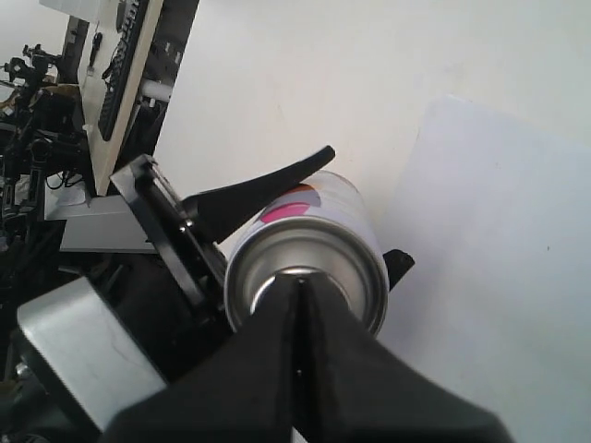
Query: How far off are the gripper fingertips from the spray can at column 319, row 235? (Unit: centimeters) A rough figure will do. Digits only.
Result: 3
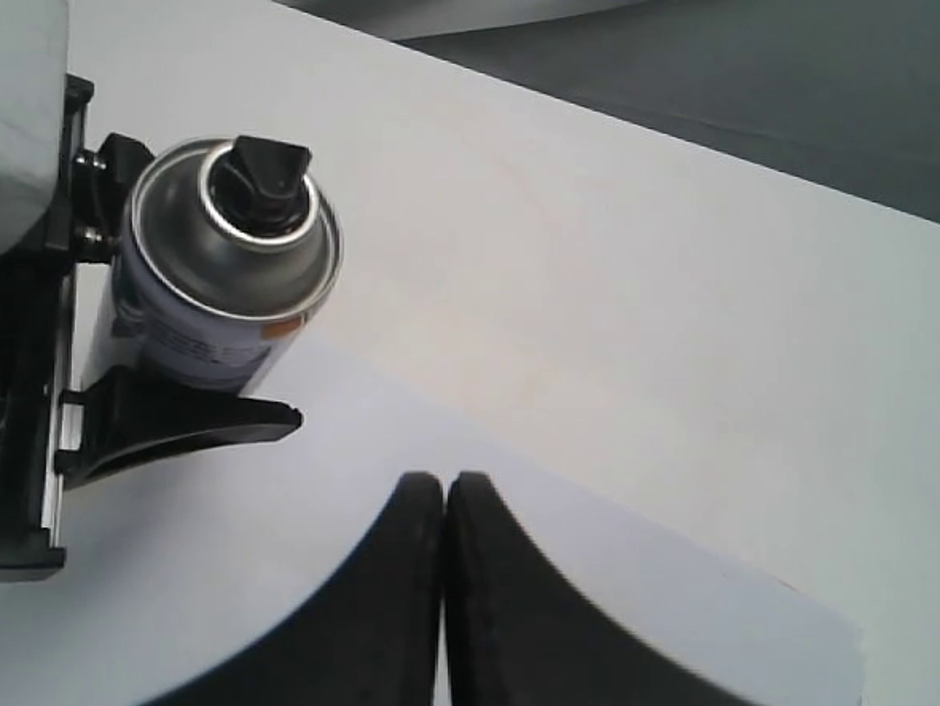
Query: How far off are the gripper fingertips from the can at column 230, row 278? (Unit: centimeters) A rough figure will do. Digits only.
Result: 11
